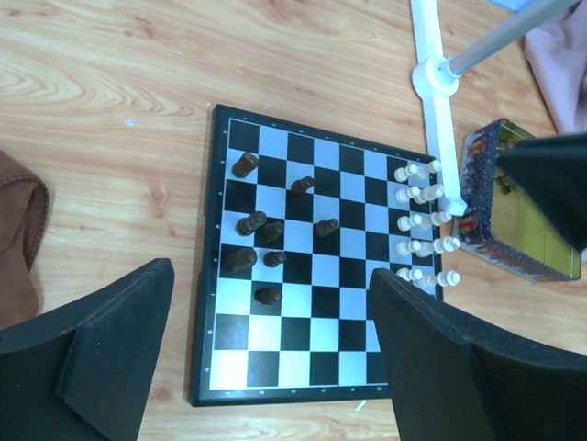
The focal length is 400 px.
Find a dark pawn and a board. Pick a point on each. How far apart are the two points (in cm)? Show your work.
Dark pawn: pixel (255, 220), depth: about 34.0 cm
Board: pixel (290, 351), depth: about 37.2 cm
Offset in the image plane: about 12.7 cm
Depth offset = 37.2 - 34.0 = 3.2 cm
Straight-line distance = sqrt(offset in the image plane^2 + depth offset^2) = sqrt(12.7^2 + 3.2^2) = 13.1 cm
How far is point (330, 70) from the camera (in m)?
0.479
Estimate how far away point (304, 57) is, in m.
0.467
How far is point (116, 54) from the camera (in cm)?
38.0
